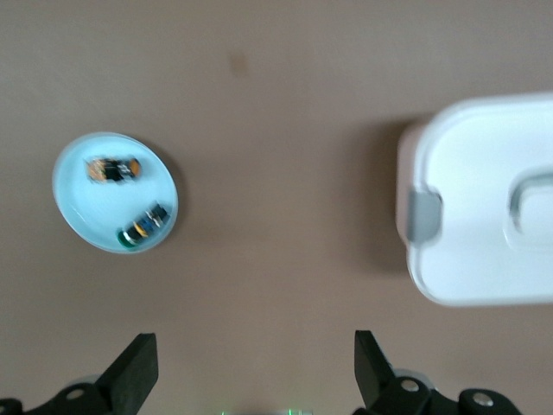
- Point to a plate, then give the depth in centimeters.
- 87,217, 53.9 centimetres
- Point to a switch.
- I can't spot any switch.
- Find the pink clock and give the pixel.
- I don't see the pink clock anywhere in the frame.
